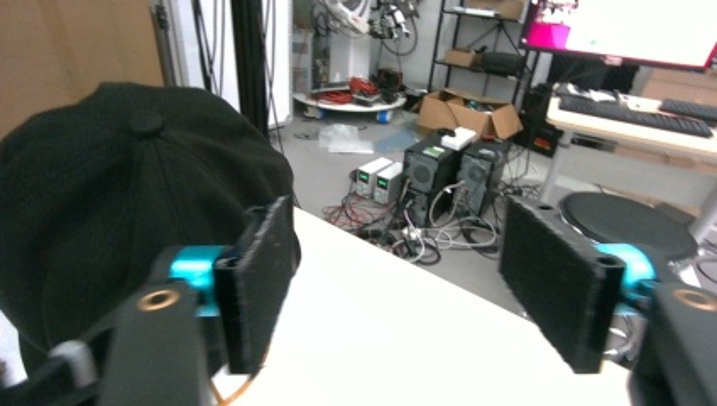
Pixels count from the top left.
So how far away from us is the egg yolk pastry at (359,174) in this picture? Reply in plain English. I can't see the egg yolk pastry here.
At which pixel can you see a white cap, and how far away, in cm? I don't see a white cap.
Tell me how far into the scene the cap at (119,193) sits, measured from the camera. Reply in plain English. Roughly 21.8 cm from the viewpoint.
